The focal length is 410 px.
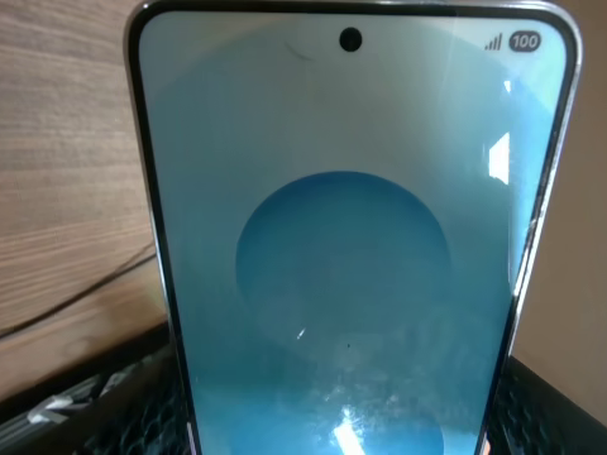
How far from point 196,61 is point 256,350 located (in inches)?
2.21

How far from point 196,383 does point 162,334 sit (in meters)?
0.455

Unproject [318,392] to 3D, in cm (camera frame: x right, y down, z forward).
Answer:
(0.3, 3.6, 9.0)

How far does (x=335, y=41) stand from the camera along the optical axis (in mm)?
63

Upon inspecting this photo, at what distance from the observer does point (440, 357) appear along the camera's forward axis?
8.4 cm

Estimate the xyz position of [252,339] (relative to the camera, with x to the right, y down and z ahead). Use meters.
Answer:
(-0.010, 0.023, 0.085)

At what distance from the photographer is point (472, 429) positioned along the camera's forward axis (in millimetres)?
90

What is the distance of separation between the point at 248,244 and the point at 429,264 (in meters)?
0.034

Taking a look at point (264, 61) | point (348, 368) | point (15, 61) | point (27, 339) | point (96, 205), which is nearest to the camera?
point (264, 61)

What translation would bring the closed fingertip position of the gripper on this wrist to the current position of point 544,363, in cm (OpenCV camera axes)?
(48.5, 24.4, 70.0)

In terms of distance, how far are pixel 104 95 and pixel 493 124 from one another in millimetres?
200

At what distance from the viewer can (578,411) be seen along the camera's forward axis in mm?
62

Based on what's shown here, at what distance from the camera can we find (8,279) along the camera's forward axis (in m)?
0.262

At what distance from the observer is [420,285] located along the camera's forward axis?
3.06 inches

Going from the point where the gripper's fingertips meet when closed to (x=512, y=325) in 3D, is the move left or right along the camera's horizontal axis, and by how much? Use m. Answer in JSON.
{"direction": "right", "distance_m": 0.035}

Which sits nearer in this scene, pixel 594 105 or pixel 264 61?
pixel 264 61

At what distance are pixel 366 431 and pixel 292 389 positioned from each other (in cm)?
2.1

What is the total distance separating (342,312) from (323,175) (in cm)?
2.8

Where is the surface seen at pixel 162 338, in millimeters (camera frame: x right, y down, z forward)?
(-169, 133, 509)

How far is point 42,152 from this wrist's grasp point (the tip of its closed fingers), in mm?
190

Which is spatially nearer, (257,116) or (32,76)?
(257,116)

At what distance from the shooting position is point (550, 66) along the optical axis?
60 mm

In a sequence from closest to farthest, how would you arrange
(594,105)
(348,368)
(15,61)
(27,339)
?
(348,368)
(15,61)
(27,339)
(594,105)

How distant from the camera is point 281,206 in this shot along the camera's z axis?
74 mm

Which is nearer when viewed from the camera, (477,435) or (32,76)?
(477,435)

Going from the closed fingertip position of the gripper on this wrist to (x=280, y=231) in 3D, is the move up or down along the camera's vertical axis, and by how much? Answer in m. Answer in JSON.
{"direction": "up", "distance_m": 0.033}

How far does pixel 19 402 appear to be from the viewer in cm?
38.5
